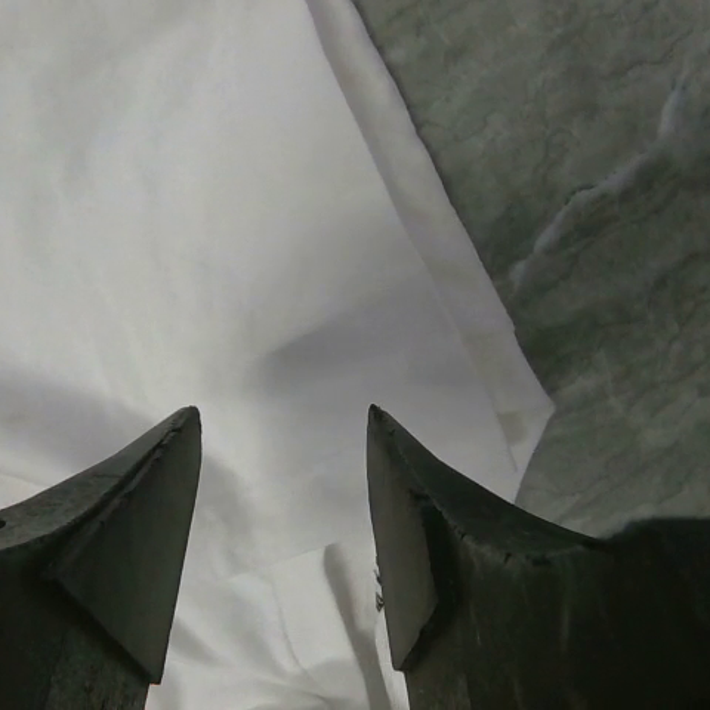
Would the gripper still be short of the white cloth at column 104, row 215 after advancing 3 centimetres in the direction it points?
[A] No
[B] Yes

B

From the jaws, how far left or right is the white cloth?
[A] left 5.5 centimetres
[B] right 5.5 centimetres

A

